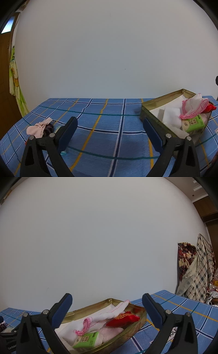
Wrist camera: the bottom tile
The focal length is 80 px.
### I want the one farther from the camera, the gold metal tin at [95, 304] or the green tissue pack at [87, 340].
The gold metal tin.

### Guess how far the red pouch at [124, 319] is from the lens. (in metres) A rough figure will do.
0.18 m.

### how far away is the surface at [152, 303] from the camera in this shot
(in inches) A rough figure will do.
3 in.

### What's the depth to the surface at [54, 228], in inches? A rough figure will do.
13 in.

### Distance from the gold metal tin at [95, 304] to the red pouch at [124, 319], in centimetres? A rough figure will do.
19 cm.

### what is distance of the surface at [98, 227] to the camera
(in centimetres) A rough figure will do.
38 cm.

